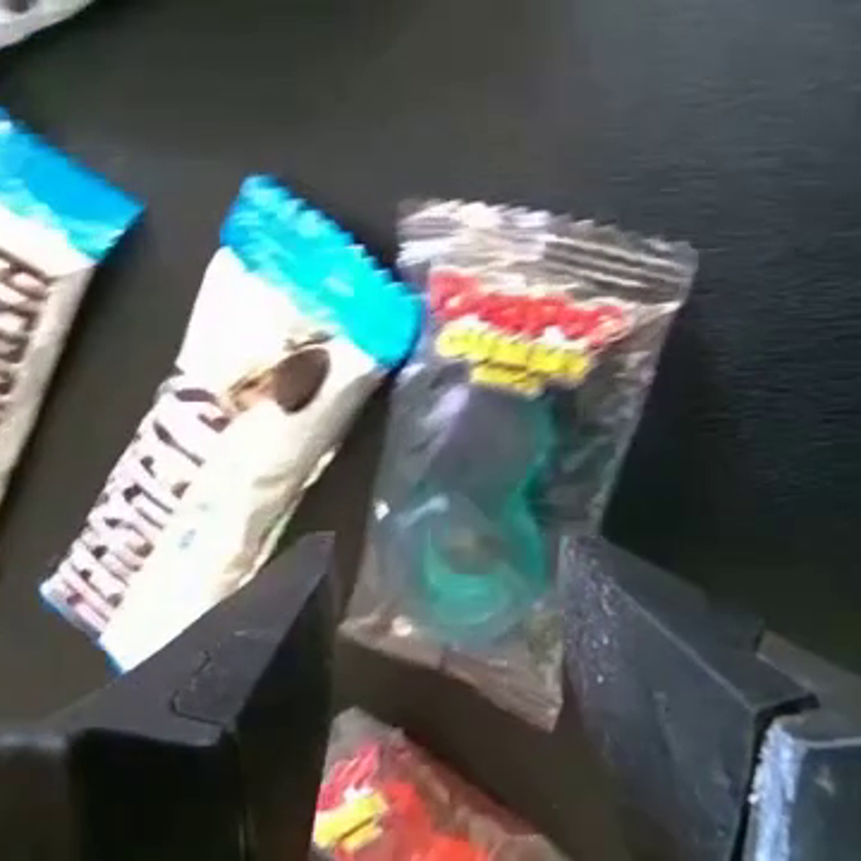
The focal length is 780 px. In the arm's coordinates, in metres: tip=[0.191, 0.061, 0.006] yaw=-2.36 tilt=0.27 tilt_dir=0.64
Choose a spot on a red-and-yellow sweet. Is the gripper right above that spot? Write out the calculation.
Red-and-yellow sweet: pixel (412, 823)
Where the gripper would land: (472, 538)
Error right in the picture ≈ -0.008 m
Error up in the picture ≈ -0.054 m
Picture right, in the arm's axes = (cos(yaw), sin(yaw)) = (cos(-2.36), sin(-2.36)) = (-0.710, -0.704)
Picture up, in the arm's axes = (-sin(yaw), cos(yaw)) = (0.704, -0.710)
Move = error right × picture right + error up × picture up = -0.008 × (-0.710, -0.704) + (-0.054) × (0.704, -0.710) = (-0.032, 0.044) m
New position = tip + move = (0.191, 0.061) + (-0.032, 0.044) = (0.159, 0.105) m
Length of the move = √((-0.032)² + 0.044²) = 0.054 m
Lined up (within 0.02 m)? 0.054 ≥ 0.02, so no
